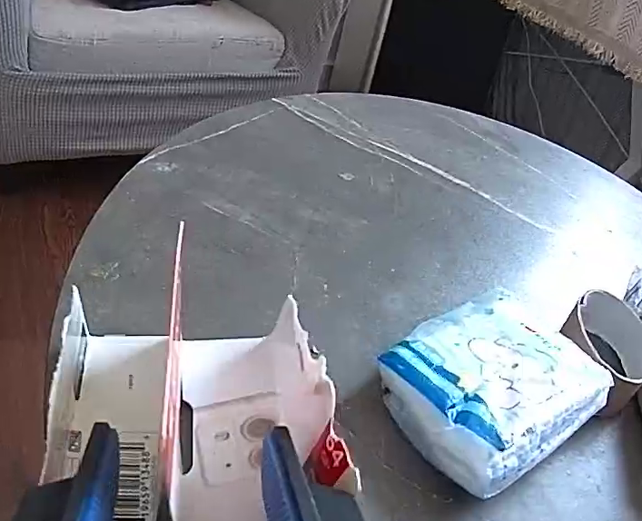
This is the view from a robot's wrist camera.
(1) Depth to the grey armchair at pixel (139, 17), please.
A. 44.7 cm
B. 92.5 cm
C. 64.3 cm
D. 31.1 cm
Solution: B. 92.5 cm
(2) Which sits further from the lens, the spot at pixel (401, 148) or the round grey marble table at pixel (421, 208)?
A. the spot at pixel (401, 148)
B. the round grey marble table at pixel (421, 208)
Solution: A. the spot at pixel (401, 148)
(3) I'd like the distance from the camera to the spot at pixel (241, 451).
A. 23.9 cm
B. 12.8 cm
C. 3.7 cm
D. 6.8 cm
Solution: B. 12.8 cm
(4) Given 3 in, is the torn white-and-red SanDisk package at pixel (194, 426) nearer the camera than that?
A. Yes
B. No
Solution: B. No
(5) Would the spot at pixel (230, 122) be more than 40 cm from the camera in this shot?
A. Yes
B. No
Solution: B. No
